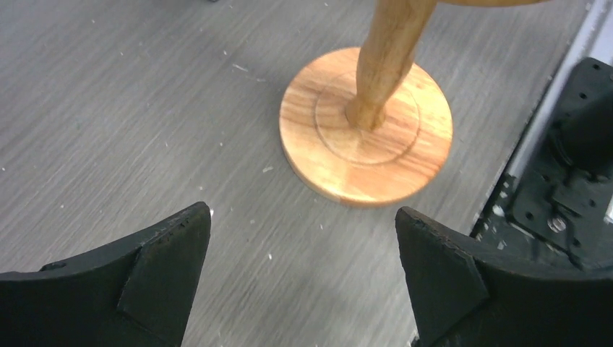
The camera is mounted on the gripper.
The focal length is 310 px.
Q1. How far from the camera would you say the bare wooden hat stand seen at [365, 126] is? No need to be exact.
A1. 0.27 m

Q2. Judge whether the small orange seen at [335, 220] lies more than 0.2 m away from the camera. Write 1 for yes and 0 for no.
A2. not in the image

